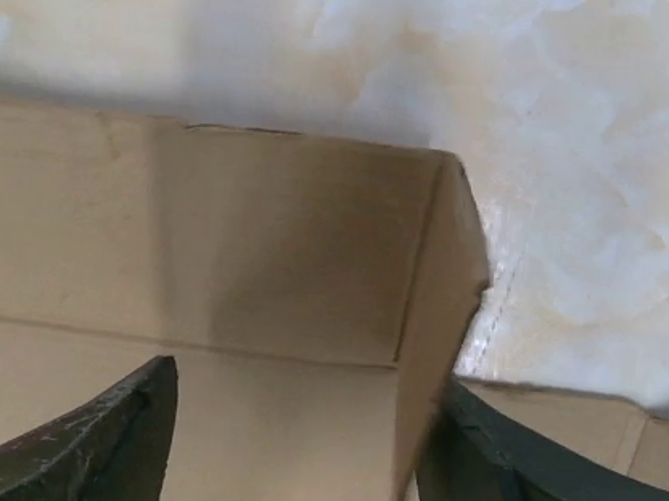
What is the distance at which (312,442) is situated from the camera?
17.0 centimetres

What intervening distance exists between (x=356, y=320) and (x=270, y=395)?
31 mm

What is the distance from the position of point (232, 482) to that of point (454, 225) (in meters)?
0.096

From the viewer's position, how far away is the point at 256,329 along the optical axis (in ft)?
0.531

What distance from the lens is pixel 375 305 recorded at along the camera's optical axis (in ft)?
0.527

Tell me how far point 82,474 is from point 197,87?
0.317 feet

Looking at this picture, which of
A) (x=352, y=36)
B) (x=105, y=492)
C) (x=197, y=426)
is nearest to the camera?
(x=105, y=492)

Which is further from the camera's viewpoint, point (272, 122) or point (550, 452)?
point (272, 122)

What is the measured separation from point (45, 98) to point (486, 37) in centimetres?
10.4

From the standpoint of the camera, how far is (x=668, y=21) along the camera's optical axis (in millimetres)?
148

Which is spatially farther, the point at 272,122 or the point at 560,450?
the point at 272,122

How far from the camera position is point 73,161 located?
0.152 meters

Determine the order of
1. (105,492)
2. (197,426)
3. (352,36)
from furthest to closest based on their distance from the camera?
1. (197,426)
2. (352,36)
3. (105,492)

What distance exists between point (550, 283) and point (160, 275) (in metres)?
0.099

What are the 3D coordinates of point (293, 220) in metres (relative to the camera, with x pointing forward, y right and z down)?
(0.155, -0.010, -0.007)

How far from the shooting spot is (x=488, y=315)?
6.45 inches

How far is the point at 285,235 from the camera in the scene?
156 mm

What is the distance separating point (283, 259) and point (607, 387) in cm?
9.3

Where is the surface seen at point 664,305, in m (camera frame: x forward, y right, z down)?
(0.164, 0.085, 0.014)

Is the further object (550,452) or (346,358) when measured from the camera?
(346,358)

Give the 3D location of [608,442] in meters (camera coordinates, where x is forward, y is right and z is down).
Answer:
(0.173, 0.075, 0.053)

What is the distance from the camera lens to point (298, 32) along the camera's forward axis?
147 millimetres

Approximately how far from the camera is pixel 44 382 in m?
0.165
